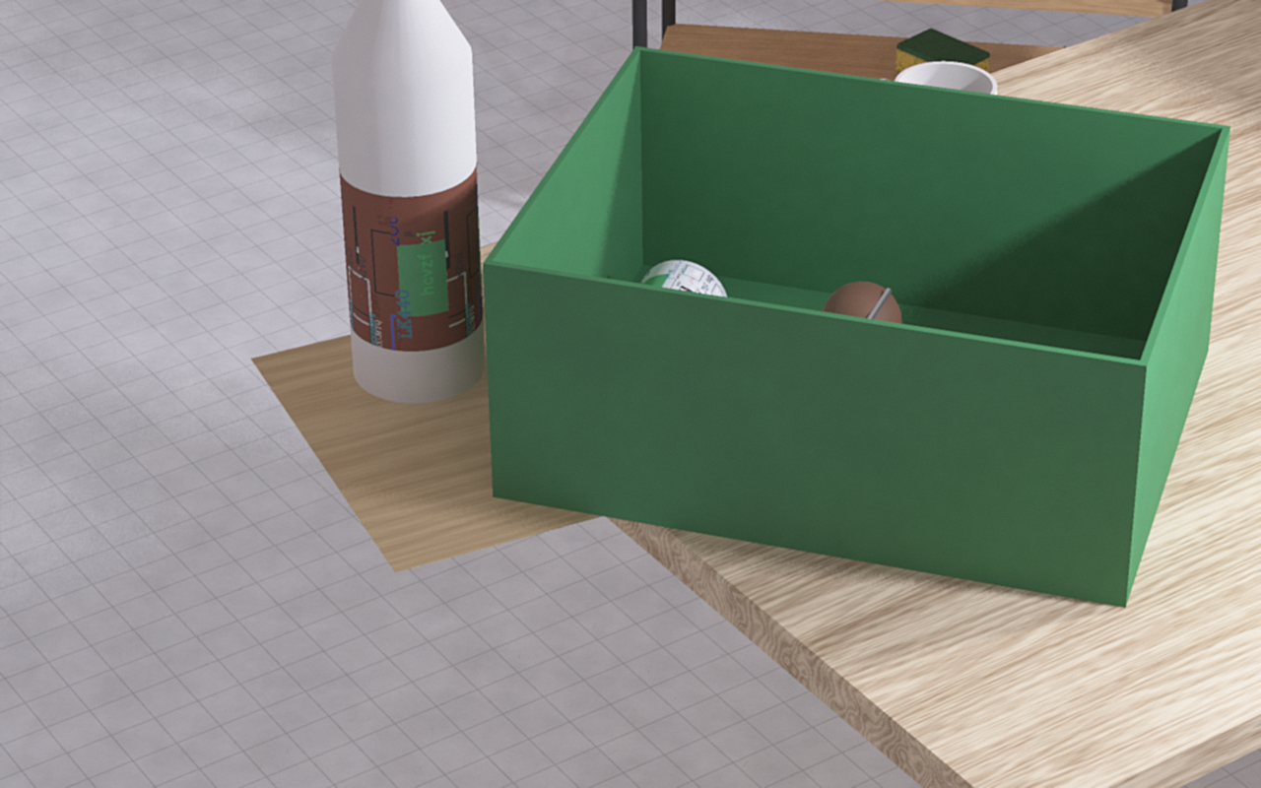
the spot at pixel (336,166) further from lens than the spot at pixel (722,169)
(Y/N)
Y.
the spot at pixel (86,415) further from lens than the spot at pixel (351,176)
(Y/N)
Y.
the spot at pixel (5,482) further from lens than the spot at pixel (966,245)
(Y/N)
Y.
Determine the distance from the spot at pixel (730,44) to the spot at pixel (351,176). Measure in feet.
5.0 feet.
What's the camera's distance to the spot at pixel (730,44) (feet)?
11.6 feet.
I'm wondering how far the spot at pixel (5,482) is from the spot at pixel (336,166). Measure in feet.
2.2 feet.
